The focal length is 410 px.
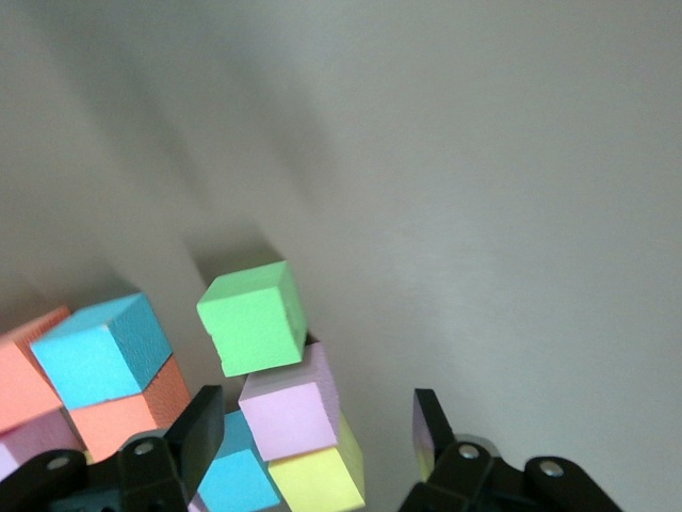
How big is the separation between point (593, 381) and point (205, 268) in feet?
1.153

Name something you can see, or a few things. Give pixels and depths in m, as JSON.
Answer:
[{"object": "green block", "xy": [255, 318], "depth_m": 0.278}]

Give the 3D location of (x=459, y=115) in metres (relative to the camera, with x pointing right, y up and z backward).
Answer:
(0.083, 0.105, -0.297)

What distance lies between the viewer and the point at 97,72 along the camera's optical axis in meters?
0.289

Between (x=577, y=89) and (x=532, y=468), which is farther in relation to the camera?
(x=577, y=89)

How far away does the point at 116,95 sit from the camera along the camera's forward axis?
29.3 cm

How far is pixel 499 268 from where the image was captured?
1.093 feet

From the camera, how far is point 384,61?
287mm

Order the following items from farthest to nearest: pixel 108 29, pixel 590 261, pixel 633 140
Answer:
pixel 590 261
pixel 633 140
pixel 108 29

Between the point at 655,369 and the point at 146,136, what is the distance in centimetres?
46.5

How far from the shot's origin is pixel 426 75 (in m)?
0.289

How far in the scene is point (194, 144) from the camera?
304 mm

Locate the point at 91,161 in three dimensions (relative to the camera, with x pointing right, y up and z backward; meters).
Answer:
(-0.190, 0.074, -0.307)

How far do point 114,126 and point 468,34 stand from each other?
26.0 cm

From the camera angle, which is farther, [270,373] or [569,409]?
[569,409]

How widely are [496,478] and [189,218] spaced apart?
11.11 inches

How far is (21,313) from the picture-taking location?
1.134ft

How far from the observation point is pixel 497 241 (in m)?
0.326
